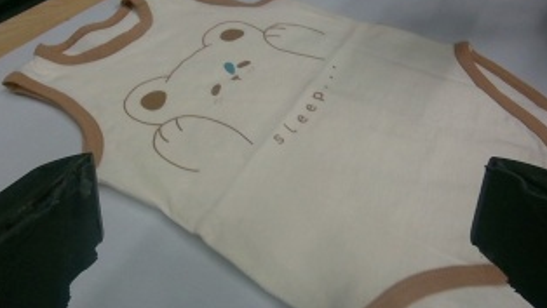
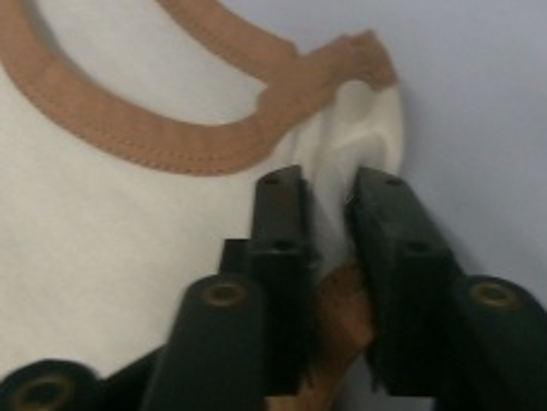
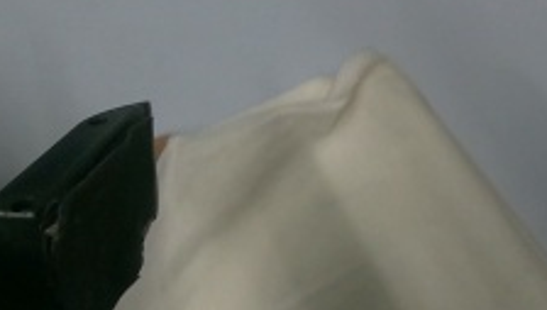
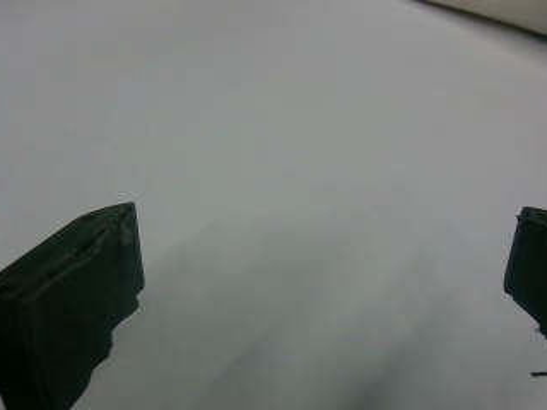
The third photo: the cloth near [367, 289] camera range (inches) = 5.9
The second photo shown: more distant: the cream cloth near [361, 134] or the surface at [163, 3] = surface at [163, 3]
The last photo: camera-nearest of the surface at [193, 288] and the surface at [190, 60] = surface at [193, 288]
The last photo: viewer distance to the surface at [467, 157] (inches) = 7.1
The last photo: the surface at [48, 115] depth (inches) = 8.1
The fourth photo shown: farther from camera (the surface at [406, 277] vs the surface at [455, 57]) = surface at [455, 57]
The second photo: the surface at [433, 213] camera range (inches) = 4.3
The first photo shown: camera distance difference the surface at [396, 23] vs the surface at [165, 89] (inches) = 2.9
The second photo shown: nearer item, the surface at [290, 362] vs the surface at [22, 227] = surface at [290, 362]
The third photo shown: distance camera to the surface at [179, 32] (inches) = 7.8
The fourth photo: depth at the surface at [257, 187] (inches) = 6.8
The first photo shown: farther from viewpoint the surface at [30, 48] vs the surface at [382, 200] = surface at [30, 48]
